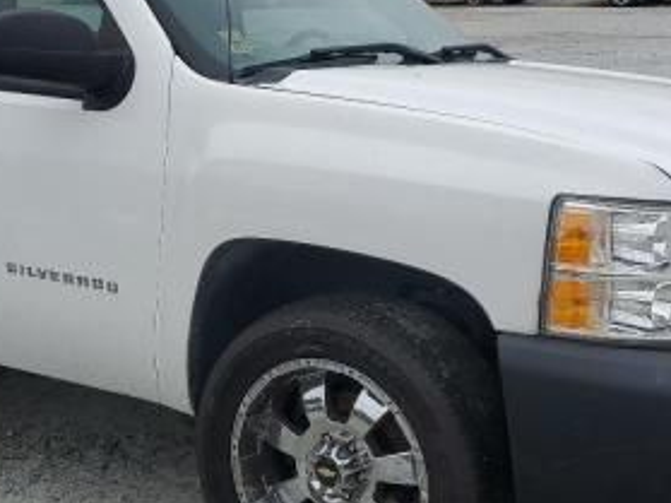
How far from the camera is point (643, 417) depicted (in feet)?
9.15

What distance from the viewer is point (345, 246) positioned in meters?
3.09

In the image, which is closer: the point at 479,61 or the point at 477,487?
the point at 477,487

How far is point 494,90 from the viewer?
11.2 ft

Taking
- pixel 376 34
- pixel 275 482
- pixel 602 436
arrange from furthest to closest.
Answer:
pixel 376 34 > pixel 275 482 > pixel 602 436

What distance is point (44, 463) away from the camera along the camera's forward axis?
14.4ft

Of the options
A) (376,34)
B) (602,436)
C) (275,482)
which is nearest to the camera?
(602,436)

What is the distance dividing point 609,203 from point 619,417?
451mm

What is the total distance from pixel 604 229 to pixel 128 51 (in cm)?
138

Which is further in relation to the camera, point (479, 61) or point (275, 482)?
point (479, 61)

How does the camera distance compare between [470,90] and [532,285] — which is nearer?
[532,285]

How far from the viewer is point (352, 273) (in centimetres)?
334

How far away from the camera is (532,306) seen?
287 cm

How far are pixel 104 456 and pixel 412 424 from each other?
1741mm

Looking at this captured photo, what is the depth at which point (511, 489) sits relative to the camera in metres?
3.13

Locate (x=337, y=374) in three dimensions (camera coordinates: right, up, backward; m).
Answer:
(0.00, -0.30, -3.17)

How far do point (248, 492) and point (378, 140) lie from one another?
963 mm

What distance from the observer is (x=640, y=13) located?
25.6 m

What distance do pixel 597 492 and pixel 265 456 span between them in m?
0.87

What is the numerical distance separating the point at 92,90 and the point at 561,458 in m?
1.54

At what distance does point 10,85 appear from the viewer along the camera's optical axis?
3718mm

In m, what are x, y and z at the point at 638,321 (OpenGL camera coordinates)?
(0.64, -0.15, -2.83)

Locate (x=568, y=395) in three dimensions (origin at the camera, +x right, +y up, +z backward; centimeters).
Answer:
(49, -31, -283)
